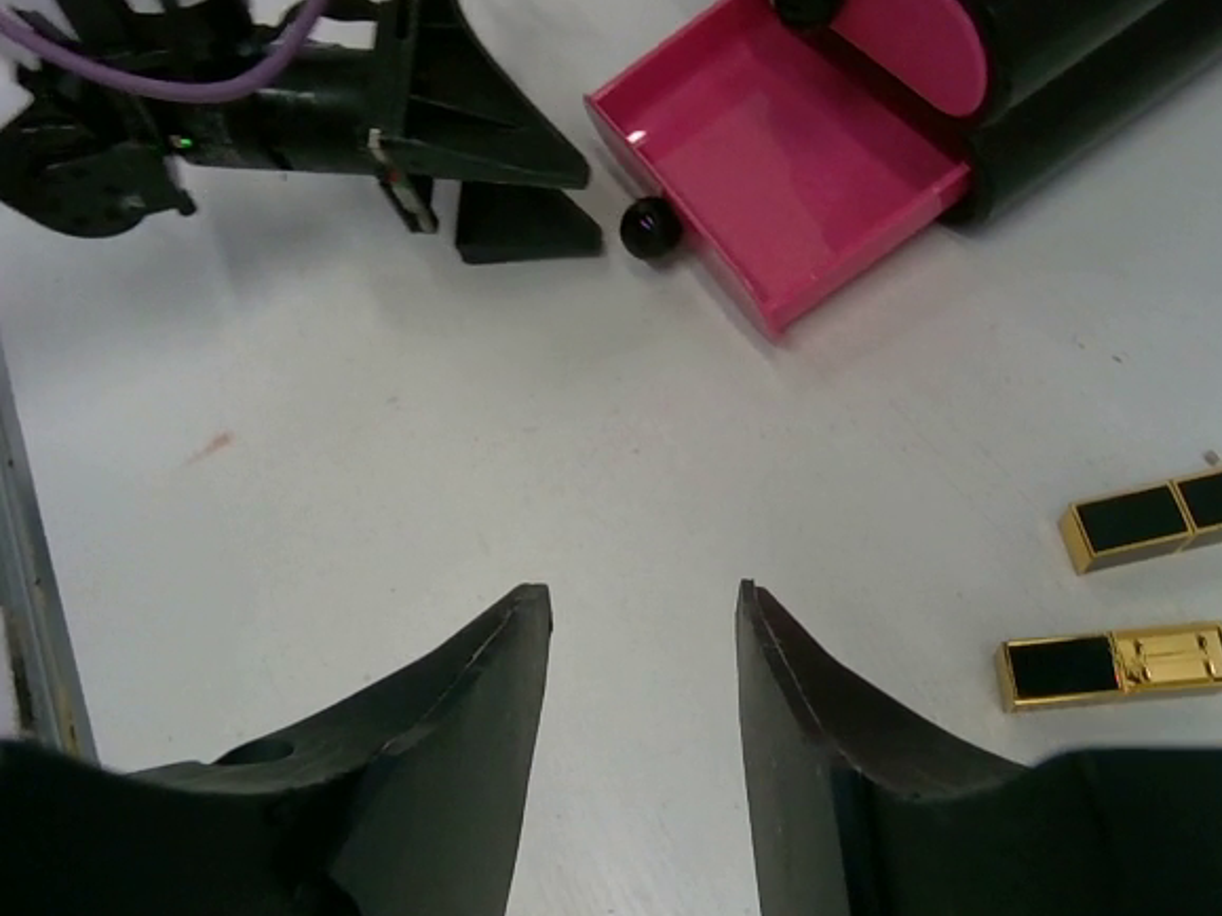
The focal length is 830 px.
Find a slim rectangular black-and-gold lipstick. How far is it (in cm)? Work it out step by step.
Pixel: (1161, 661)
Opposite edges: (1115, 631), (1121, 700)
Span in the image = √((1121 − 1115)² + (700 − 631)²) = 69 px
Real span ≈ 2.4 cm
Distance from the camera = focal length × real span / span in the image = 830 × 2.4 / 69 = 28.9 cm
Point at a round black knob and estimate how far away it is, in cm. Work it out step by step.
Pixel: (648, 229)
Opposite edges: (628, 251), (672, 207)
Span in the image = √((672 − 628)² + (251 − 207)²) = 62 px
Real span ≈ 2.9 cm
Distance from the camera = focal length × real span / span in the image = 830 × 2.9 / 62 = 38.8 cm
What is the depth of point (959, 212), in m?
0.372
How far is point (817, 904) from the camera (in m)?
0.070
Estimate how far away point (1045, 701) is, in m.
0.287
